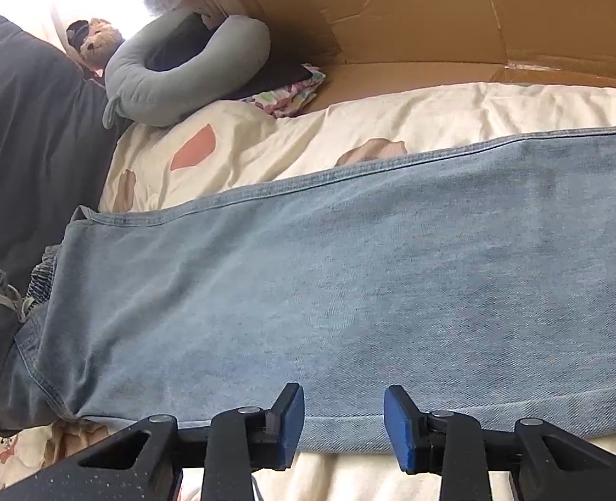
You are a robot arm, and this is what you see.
(1) Can you see whether the jeans at [409, 253] or the spot at pixel [339, 410] is farther from the camera?
Solution: The more distant is the jeans at [409, 253].
(2) Please report the distance between the lens and the spot at pixel [255, 249].
Solution: Maybe 375 millimetres.
(3) distance from camera to the spot at pixel [323, 402]?
Solution: It's roughly 239 millimetres from the lens.
(4) What's the depth to the spot at pixel [125, 48]?
Solution: The depth is 602 millimetres.
(5) how about the spot at pixel [319, 246], is it farther than 800 millimetres from the camera
(yes/no)
Solution: no
(6) Give me the range from the camera to the spot at pixel [574, 227].
Solution: Depth: 221 millimetres.
(7) Find the distance between the spot at pixel [341, 44] and the camera.
Solution: Around 595 millimetres.
